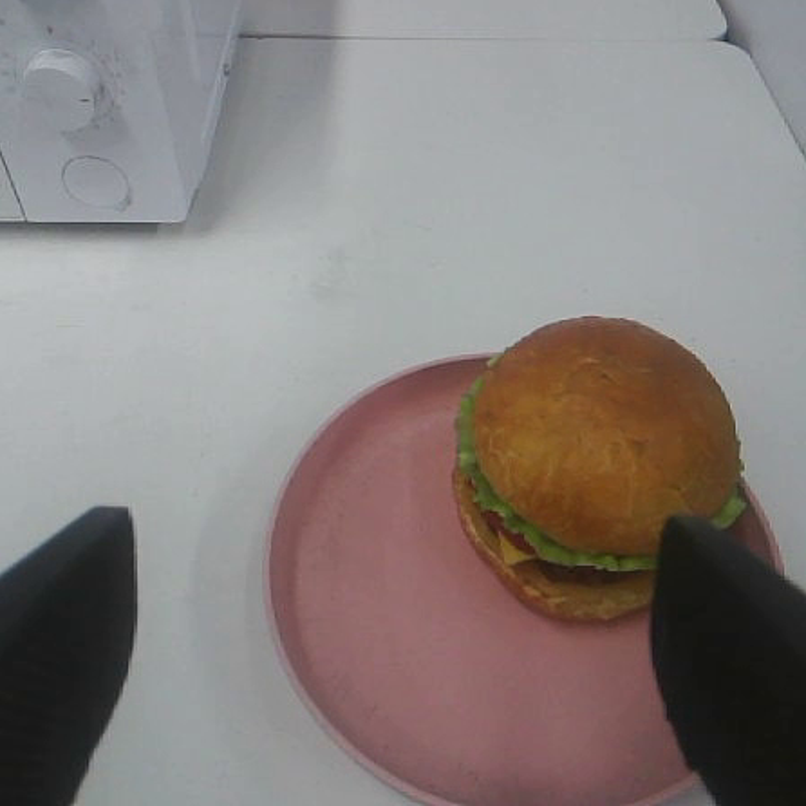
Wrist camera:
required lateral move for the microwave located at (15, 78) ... Left.
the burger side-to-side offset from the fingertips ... 0.071 metres to the right.
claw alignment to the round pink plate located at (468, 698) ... 0.028 metres to the right, then 0.178 metres down.
